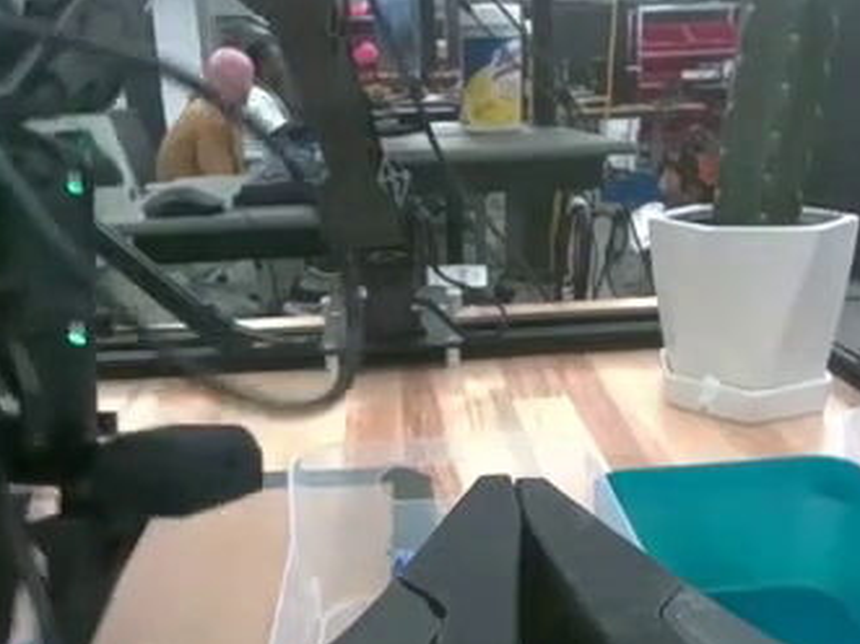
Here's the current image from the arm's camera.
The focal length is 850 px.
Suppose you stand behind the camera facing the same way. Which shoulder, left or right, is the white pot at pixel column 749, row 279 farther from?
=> left
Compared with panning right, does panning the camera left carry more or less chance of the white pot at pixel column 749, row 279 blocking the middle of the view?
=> less
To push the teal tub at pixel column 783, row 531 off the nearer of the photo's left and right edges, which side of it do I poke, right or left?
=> left
